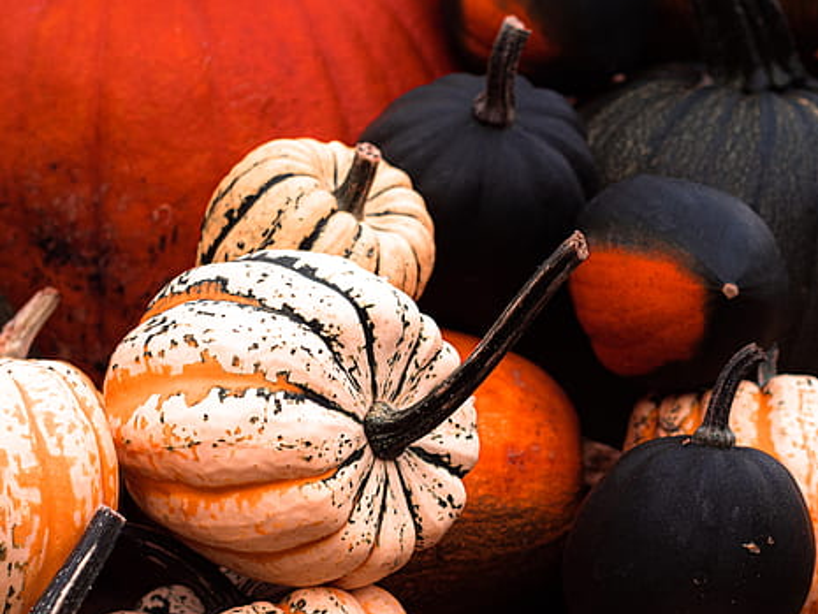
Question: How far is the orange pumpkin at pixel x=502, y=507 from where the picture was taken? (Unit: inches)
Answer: 29.2 in

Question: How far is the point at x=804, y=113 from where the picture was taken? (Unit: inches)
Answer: 34.6 in

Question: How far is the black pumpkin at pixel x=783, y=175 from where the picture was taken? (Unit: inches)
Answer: 33.6 in

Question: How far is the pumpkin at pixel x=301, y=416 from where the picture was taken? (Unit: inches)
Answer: 23.3 in

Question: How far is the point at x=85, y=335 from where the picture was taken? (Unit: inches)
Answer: 31.4 in

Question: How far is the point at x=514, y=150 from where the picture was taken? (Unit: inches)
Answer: 29.3 in

